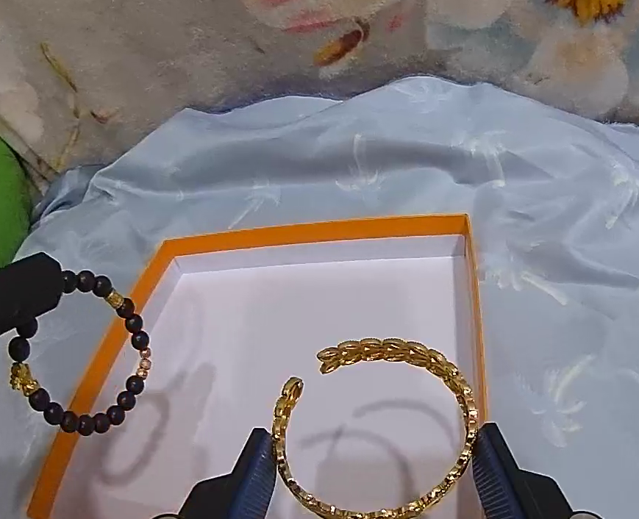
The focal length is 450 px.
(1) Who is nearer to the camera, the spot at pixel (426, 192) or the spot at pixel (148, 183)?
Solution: I'd say the spot at pixel (426, 192).
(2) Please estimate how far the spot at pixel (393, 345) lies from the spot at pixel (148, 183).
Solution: I'd say 0.334 m.
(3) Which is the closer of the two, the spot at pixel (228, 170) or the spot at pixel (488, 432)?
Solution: The spot at pixel (488, 432) is nearer.
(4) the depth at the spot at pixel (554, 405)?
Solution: Maybe 0.182 m.
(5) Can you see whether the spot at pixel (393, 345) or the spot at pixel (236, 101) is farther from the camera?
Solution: Probably the spot at pixel (236, 101).
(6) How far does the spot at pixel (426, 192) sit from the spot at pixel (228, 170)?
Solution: About 0.163 m, straight-line.
